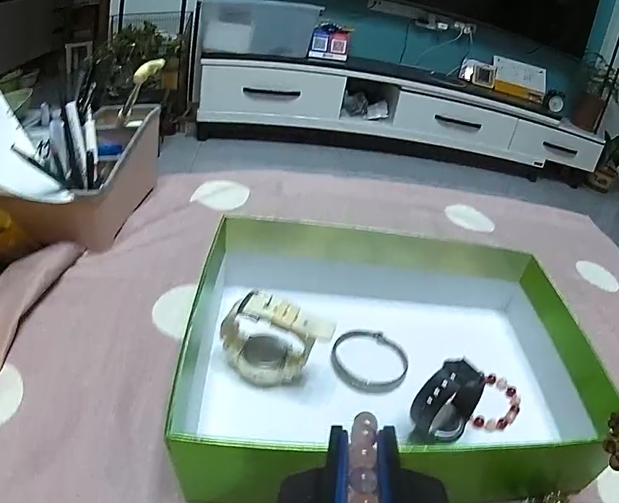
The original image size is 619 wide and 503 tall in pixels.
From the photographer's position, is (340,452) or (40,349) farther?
(40,349)

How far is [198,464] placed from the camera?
0.632ft

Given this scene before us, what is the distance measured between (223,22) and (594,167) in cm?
213.0

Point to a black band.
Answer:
(441, 408)

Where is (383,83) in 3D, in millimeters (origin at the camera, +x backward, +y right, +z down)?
(-1887, 310, -768)

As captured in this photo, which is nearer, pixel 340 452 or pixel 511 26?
pixel 340 452

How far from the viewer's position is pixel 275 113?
6.010 ft

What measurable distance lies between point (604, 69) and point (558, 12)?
0.451 m

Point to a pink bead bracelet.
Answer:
(364, 493)

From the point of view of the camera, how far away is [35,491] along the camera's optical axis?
0.205 metres

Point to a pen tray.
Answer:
[107, 186]

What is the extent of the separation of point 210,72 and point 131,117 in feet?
4.446

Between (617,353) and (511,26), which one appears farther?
(511,26)

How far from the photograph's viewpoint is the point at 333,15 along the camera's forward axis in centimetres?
189.2

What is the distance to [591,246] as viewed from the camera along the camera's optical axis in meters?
0.579

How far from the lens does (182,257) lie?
16.53 inches

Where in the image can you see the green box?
(285, 467)

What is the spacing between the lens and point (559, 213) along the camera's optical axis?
0.648 metres

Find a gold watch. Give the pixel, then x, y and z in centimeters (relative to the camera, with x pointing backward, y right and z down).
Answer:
(263,351), at (-30.5, -3.3, 6.9)

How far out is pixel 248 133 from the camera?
1909 mm

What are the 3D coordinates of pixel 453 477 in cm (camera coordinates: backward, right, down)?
(-20.5, 7.6, 11.9)

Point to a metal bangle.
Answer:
[369, 361]

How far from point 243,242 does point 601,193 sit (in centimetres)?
266.3
